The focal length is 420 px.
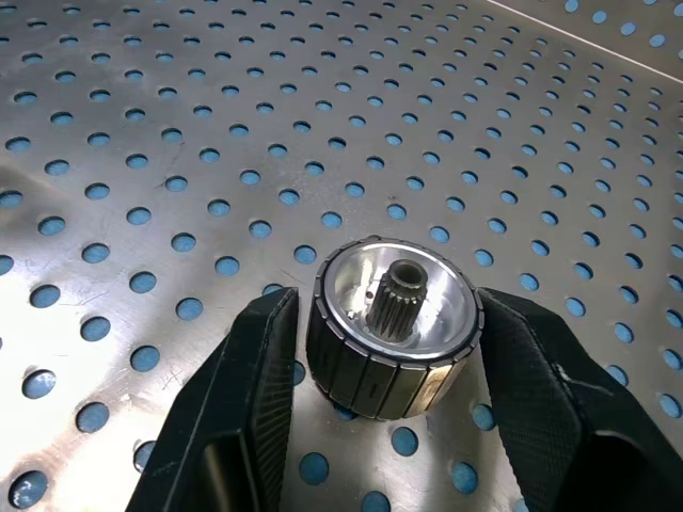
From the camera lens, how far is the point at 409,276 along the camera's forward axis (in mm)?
89

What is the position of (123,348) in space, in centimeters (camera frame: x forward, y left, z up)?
(9.9, 5.1, -2.2)

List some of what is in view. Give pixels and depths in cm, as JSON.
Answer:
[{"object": "metal roller", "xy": [391, 326], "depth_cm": 9.0}]

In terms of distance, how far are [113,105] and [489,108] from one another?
14.7 cm

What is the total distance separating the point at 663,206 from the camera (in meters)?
0.162

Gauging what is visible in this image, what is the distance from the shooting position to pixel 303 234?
127 millimetres

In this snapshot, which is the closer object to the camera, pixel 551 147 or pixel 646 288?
pixel 646 288

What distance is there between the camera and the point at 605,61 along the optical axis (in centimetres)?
22.0

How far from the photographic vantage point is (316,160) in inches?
5.72

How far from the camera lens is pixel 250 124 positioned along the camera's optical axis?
15.0 centimetres

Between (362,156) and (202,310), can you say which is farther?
(362,156)

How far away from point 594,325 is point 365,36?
15.6cm

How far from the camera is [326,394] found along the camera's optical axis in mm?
100

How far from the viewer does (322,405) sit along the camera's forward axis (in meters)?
0.099

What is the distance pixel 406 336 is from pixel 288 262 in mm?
44

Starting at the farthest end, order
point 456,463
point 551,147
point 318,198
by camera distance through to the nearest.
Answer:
point 551,147, point 318,198, point 456,463

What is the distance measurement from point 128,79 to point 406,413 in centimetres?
14.9

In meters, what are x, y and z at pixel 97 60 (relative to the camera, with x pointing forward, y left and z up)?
(0.158, 0.091, 0.075)
